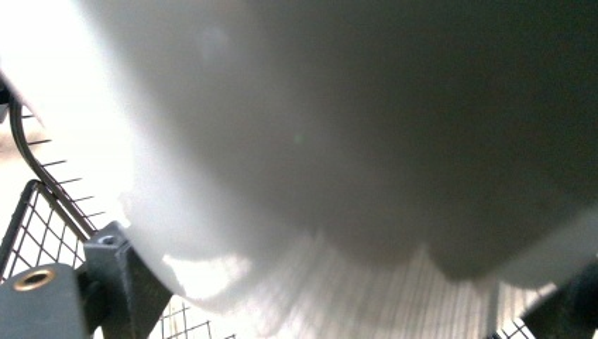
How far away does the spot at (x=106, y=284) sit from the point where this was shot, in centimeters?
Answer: around 6.5 centimeters
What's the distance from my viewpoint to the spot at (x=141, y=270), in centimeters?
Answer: around 7.0 centimeters
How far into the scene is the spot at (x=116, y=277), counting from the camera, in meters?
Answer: around 0.065 meters
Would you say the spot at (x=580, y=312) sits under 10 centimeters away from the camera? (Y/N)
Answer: Y
